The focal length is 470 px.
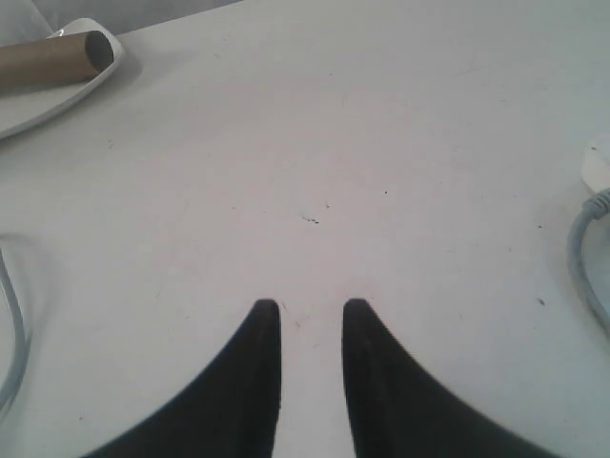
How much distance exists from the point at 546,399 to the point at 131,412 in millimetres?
204

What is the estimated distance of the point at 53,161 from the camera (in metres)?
0.46

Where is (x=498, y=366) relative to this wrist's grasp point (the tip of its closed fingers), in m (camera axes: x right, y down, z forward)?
(0.090, 0.042, 0.101)

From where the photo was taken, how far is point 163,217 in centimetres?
35.8

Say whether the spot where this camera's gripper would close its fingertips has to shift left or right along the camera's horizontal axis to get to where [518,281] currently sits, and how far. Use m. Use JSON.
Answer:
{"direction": "right", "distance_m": 0.112}

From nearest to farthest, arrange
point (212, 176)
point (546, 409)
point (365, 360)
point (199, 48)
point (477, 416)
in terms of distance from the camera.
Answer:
point (477, 416) → point (365, 360) → point (546, 409) → point (212, 176) → point (199, 48)

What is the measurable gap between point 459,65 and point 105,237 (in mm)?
326

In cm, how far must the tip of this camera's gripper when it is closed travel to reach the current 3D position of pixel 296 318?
14.9

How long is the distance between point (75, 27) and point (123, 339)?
49.9 centimetres

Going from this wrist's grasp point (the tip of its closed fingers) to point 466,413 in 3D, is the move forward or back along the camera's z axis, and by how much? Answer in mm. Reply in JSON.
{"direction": "back", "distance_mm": 49}

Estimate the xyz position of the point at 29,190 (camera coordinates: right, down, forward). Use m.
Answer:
(-0.251, -0.016, 0.433)

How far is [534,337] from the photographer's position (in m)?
0.23

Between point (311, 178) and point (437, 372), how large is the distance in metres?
0.27

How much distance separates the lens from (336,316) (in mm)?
260

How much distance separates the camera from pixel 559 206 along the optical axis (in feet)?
0.91

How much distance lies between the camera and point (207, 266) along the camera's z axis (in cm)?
31.0

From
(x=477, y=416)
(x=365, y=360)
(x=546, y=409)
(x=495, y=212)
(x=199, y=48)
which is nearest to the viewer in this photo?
(x=477, y=416)

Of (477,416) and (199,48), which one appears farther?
(199,48)

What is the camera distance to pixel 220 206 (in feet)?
1.15

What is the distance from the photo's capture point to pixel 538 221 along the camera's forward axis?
10.78 inches

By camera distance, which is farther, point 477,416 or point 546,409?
point 546,409

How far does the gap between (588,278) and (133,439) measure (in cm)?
24.5

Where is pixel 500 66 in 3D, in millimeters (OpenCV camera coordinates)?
(165, -118, 396)

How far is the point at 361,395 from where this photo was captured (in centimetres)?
10.6

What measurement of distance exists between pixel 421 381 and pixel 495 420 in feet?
0.05

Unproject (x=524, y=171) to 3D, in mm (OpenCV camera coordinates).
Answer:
(142, -23, 304)

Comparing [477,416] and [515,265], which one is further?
[515,265]
